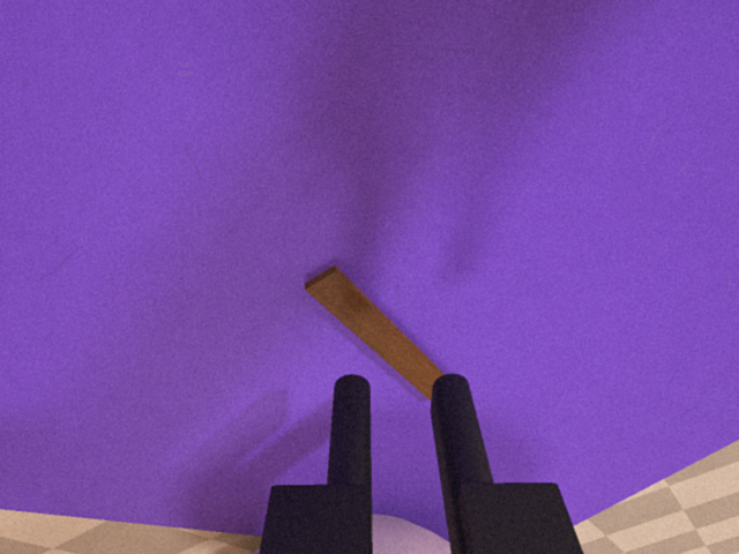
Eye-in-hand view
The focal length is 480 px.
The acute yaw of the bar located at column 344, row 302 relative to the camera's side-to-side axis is 57 degrees.
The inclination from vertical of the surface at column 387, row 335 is 90 degrees.
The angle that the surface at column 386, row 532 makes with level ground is 46 degrees.
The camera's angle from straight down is 43 degrees.
